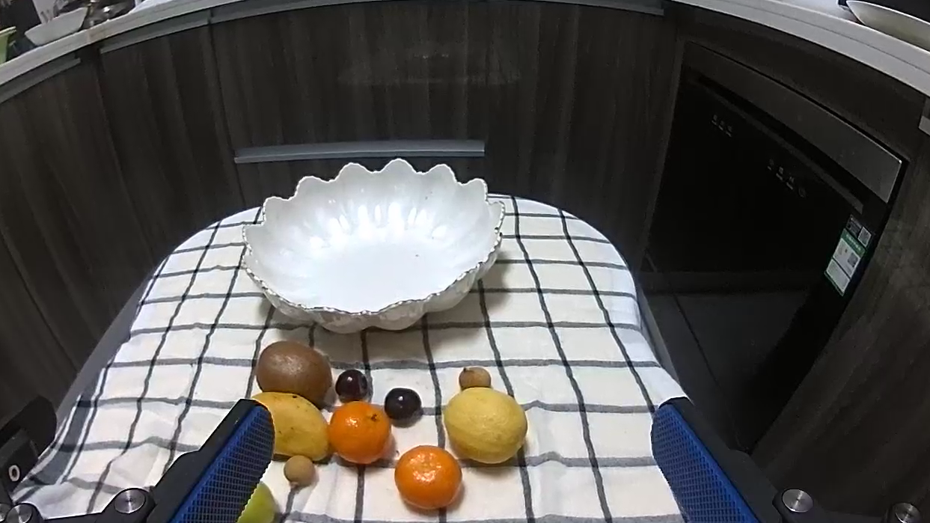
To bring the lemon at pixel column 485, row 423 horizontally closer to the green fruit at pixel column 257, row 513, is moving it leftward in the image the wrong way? no
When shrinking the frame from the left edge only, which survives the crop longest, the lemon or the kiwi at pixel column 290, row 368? the lemon
